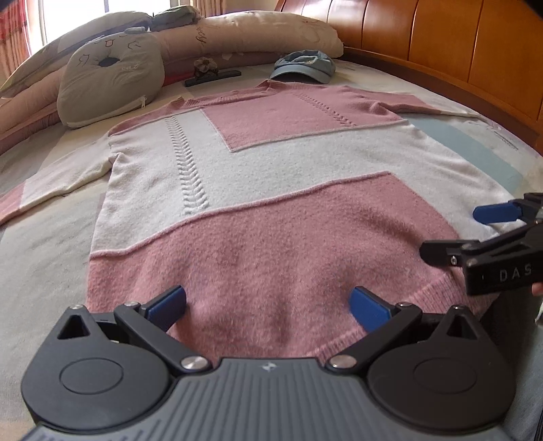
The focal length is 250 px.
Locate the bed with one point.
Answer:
(44, 265)

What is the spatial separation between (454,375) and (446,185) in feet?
0.856

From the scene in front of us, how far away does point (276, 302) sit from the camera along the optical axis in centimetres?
14.6

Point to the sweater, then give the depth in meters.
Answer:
(265, 190), 0.225 meters

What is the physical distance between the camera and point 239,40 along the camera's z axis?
26.57 inches

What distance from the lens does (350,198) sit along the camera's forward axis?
0.206 meters

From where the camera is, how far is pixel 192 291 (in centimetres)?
15.1

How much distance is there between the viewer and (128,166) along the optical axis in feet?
0.866

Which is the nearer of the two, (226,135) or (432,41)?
(226,135)

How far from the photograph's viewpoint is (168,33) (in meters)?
0.580

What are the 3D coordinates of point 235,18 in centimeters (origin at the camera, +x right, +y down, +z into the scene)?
(-12.3, -77.5, 68.3)

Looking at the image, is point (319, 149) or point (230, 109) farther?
point (230, 109)

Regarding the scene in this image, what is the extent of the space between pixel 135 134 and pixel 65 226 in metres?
0.209

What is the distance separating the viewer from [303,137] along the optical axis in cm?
29.6

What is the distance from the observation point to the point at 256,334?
13.4cm

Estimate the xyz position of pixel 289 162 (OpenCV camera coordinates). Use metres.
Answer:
(0.021, -0.069, 0.255)

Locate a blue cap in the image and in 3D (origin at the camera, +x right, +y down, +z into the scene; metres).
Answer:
[304,66], at (0.091, -0.420, 0.554)

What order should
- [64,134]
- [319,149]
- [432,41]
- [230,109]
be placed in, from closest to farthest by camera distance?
[319,149] → [230,109] → [64,134] → [432,41]

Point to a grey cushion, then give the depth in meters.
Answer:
(109, 81), 0.447 meters

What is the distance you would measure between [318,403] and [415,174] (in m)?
0.270

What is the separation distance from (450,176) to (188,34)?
0.813 meters
